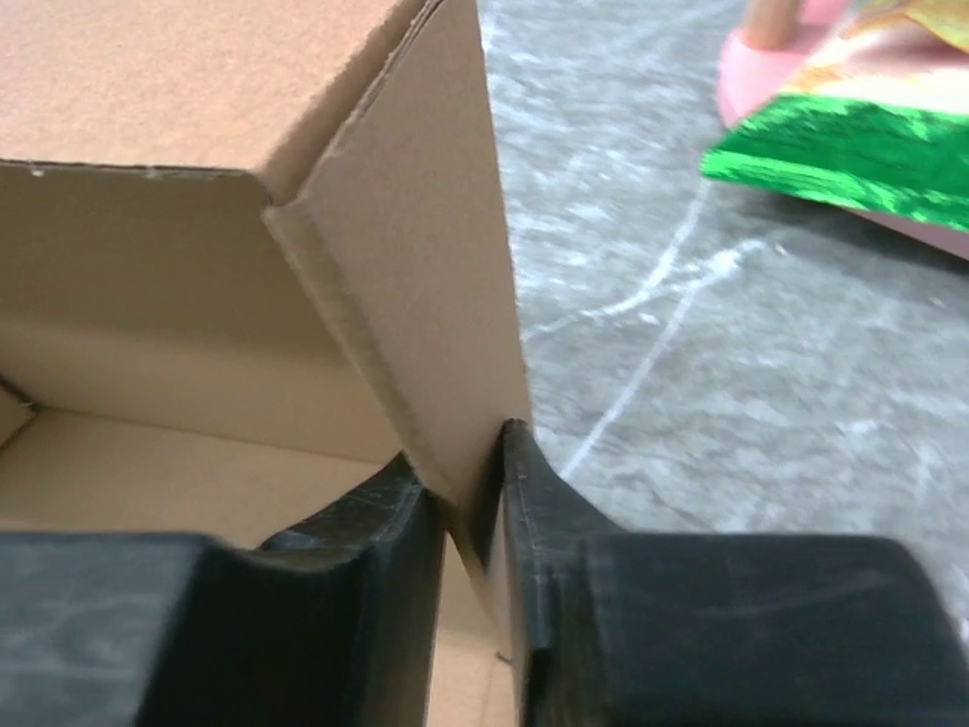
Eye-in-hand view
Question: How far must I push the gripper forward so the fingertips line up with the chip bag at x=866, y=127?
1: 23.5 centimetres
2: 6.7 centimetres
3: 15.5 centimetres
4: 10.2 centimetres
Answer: 3

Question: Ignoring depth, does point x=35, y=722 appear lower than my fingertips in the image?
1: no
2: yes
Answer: 2

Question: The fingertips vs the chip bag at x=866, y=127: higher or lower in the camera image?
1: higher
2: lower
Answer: 2

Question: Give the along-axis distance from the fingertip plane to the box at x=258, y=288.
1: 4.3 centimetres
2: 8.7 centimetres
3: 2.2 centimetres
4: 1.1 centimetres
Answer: 1

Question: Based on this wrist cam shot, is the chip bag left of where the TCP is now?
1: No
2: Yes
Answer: 1

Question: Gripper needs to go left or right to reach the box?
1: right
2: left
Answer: 2

